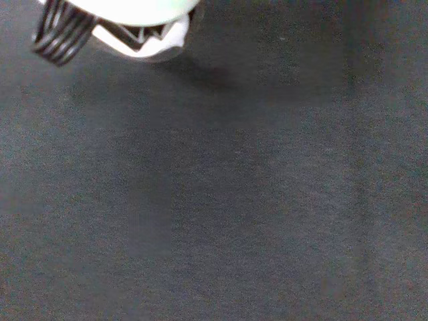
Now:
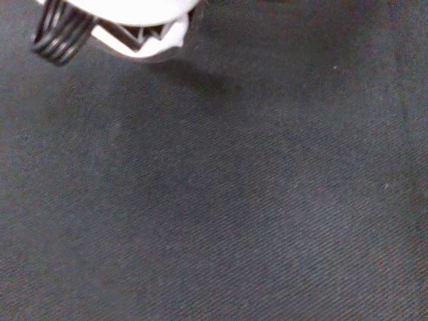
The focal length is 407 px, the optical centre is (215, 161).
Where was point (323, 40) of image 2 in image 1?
[280, 14]
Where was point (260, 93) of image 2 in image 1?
[213, 67]
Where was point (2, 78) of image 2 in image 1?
out of view
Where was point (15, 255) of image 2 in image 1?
out of view
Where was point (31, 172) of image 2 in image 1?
out of view
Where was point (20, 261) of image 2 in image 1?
out of view
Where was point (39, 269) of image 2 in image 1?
out of view
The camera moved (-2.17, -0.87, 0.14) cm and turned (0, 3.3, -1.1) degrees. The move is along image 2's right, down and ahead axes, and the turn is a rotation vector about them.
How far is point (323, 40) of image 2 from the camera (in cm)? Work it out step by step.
Match in image 1: (280, 14)
Lens distortion: small
With the camera's turn undone = (280, 14) rotated by (0, -3.3, 1.1) degrees = (259, 16)
Shift in x = 259 - 323 = -64 px
Pixels from centre = 259 - 215 = 44 px
Depth = (focal length * move right - pixels from centre * move ahead) / shift = (407 * (-2.17) - 44 * 0.14) / (-64) = (-883.19 - 6.16) / (-64) = -889.35 / (-64) = 13.9 cm
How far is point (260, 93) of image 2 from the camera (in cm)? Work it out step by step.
Match in image 1: (213, 67)
Lens distortion: small
With the camera's turn undone = (213, 67) rotated by (0, -3.3, 1.1) degrees = (191, 67)
Shift in x = 191 - 260 = -69 px
Pixels from centre = 191 - 215 = -24 px
Depth = (focal length * move right - pixels from centre * move ahead) / shift = (407 * (-2.17) - (-24) * 0.14) / (-69) = (-883.19 - (-3.36)) / (-69) = -879.83 / (-69) = 12.8 cm
